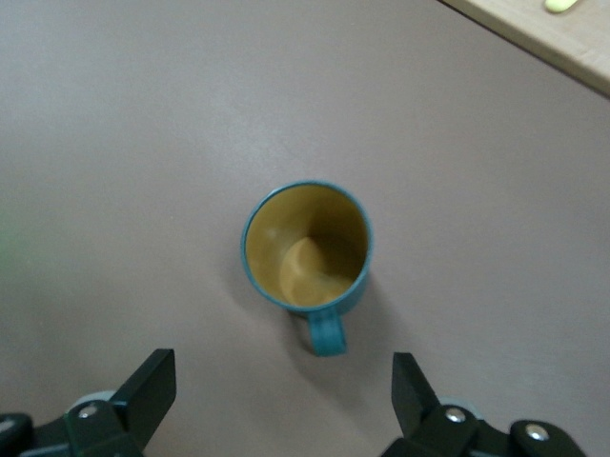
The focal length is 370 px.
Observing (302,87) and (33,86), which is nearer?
(302,87)

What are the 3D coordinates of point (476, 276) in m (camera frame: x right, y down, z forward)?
(0.135, 0.035, 0.295)

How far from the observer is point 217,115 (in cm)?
38.3

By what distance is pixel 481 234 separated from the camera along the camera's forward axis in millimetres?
305

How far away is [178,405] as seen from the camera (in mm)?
294

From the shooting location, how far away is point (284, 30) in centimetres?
41.0

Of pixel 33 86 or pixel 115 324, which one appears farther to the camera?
pixel 33 86

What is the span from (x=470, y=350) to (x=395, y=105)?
23.1 cm

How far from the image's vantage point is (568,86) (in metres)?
0.339

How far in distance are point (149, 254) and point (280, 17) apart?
300mm

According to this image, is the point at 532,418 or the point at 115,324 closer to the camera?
the point at 532,418

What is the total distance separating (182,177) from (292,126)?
12.0 centimetres

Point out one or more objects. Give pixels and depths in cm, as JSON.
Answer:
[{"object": "cup", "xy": [307, 255], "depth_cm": 31.8}]

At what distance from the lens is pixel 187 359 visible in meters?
0.305

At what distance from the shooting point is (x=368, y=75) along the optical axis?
14.73 inches

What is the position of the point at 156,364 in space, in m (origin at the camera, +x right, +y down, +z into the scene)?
(-0.056, 0.049, 0.135)

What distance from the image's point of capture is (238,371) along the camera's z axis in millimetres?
296

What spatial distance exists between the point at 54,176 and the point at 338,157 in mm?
299
